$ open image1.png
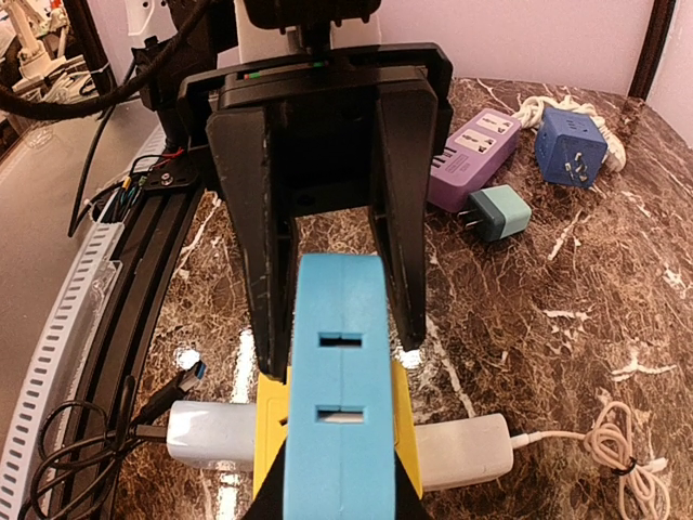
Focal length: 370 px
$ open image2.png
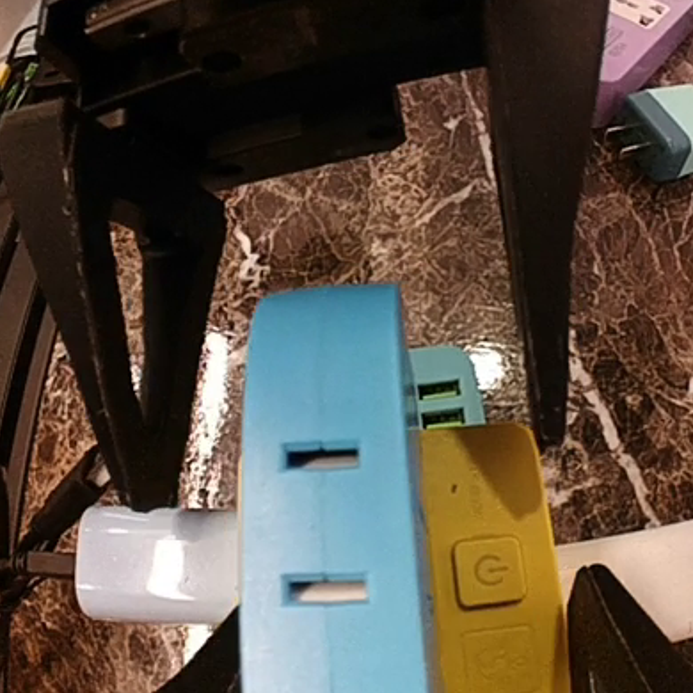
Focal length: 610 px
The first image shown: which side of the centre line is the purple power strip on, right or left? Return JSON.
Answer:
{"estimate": "right"}
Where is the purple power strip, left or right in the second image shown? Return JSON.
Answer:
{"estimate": "right"}
